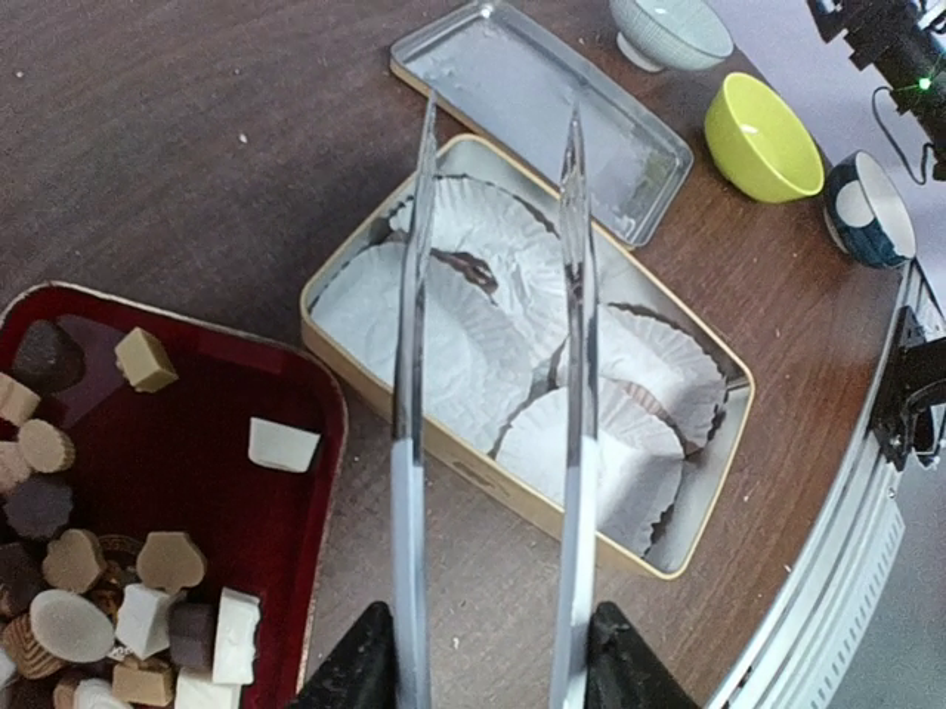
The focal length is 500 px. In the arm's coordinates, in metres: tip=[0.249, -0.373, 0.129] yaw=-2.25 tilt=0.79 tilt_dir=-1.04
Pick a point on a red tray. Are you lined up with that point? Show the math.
Red tray: at (163, 464)
Going straight down, the gripper lands at: (397, 568)
Offset right in the picture ≈ -0.103 m
Offset up in the picture ≈ 0.035 m
Picture right, in the arm's axes = (cos(yaw), sin(yaw)) = (cos(-2.25), sin(-2.25)) = (-0.628, -0.778)
Picture up, in the arm's axes = (-sin(yaw), cos(yaw)) = (0.778, -0.628)
Move = offset right × picture right + offset up × picture up = -0.103 × (-0.628, -0.778) + 0.035 × (0.778, -0.628) = (0.092, 0.058) m
Target = tip + move = (0.249, -0.373) + (0.092, 0.058) = (0.341, -0.315) m
Length of the move = √(0.092² + 0.058²) = 0.109 m
Lined up (within 0.02 m)? 0.109 ≥ 0.02, so no
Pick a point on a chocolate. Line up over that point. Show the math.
Chocolate: at (192, 619)
Going straight down, the gripper lands at: (397, 568)
Offset right in the picture ≈ -0.082 m
Offset up in the picture ≈ -0.024 m
Picture right, in the arm's axes = (cos(yaw), sin(yaw)) = (cos(-2.25), sin(-2.25)) = (-0.628, -0.778)
Picture up, in the arm's axes = (-sin(yaw), cos(yaw)) = (0.778, -0.628)
Move = offset right × picture right + offset up × picture up = -0.082 × (-0.628, -0.778) + (-0.024) × (0.778, -0.628) = (0.033, 0.079) m
Target = tip + move = (0.249, -0.373) + (0.033, 0.079) = (0.282, -0.294) m
Length of the move = √(0.033² + 0.079²) = 0.086 m
Lined up before moving (within 0.02 m)? 0.086 ≥ 0.02, so no
